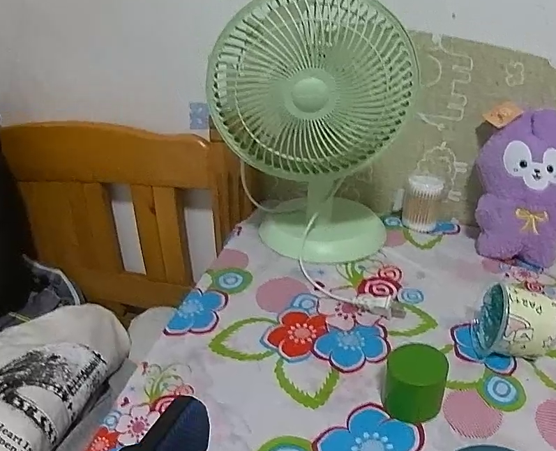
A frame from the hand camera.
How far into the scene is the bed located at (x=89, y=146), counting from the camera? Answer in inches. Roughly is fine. Roughly 28 in from the viewpoint.
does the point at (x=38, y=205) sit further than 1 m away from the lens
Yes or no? No
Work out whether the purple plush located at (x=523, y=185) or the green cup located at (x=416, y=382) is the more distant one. I think the purple plush.
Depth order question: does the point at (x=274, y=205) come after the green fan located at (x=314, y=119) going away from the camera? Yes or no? Yes
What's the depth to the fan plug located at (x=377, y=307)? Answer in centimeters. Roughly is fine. The depth is 42 cm.
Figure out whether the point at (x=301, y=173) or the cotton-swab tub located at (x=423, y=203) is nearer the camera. It's the point at (x=301, y=173).
